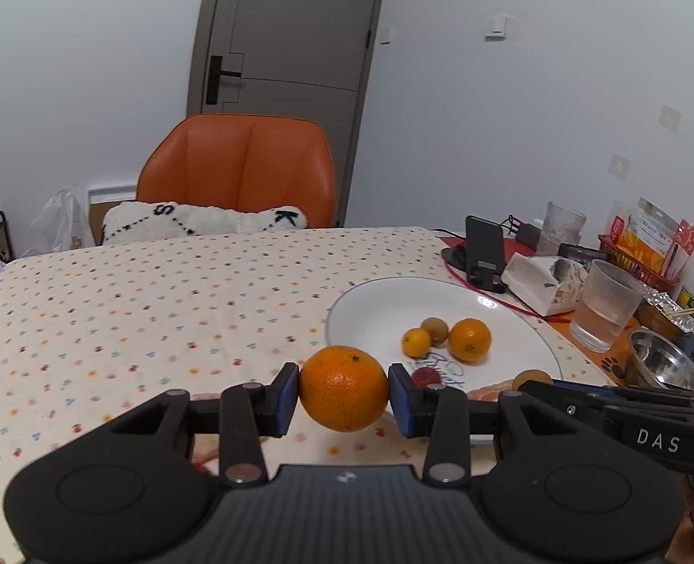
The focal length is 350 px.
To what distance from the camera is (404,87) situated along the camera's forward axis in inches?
53.17

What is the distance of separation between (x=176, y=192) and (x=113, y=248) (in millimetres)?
376

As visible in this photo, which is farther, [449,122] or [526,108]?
[449,122]

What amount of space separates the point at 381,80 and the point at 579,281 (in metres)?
1.477

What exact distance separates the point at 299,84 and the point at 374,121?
416 millimetres

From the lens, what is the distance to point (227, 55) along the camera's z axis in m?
1.260

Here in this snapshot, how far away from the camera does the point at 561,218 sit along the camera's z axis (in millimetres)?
494

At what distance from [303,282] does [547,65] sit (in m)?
0.963

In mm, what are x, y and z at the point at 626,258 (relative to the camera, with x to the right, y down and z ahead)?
(580, -52, 548)

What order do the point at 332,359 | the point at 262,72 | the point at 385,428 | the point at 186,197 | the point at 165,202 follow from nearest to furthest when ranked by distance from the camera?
the point at 332,359 → the point at 385,428 → the point at 165,202 → the point at 186,197 → the point at 262,72

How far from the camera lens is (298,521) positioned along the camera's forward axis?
0.151 feet

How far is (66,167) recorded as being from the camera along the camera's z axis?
1149 mm

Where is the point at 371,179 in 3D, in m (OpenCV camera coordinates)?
(0.119, -0.508, 1.676)

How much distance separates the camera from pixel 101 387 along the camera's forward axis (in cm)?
20.7

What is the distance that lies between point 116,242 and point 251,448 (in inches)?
28.63

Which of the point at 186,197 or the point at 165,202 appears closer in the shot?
the point at 165,202

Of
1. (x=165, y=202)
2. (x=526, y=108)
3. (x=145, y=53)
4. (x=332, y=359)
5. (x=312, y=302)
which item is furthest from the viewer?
(x=145, y=53)

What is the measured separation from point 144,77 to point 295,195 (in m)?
1.145

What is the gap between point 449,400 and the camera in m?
0.093

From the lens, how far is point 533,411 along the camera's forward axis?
0.275ft

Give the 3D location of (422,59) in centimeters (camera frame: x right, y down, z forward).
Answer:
(31.6, -93.4, 121.1)

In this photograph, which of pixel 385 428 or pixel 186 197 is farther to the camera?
pixel 186 197

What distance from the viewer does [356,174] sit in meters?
1.795
